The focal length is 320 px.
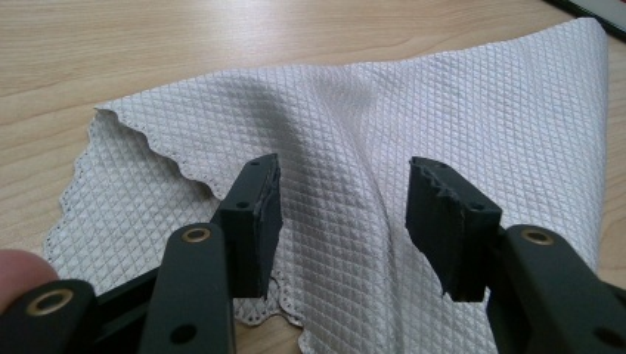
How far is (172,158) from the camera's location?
0.11 m

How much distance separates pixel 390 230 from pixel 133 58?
125mm

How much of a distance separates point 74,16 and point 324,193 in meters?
0.14

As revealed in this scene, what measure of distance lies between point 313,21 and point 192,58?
6.6 centimetres

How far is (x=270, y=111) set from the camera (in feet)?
0.36

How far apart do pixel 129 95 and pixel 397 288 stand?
0.12 m

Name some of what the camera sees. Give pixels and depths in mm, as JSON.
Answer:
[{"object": "cloth", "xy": [443, 111], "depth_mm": 139}]

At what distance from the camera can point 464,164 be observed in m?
0.13

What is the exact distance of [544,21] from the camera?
0.663 feet

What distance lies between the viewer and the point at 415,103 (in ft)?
0.48

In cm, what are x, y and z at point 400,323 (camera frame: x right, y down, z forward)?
(2.7, 4.5, 9.7)

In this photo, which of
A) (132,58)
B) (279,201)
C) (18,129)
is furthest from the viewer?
(132,58)

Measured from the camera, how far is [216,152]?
11.4 centimetres

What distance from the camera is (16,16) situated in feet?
0.44

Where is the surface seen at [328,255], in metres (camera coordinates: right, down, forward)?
(0.005, 0.024, 0.096)

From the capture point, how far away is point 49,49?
129 mm

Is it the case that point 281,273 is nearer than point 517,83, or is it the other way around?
point 281,273

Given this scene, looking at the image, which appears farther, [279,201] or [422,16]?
[422,16]
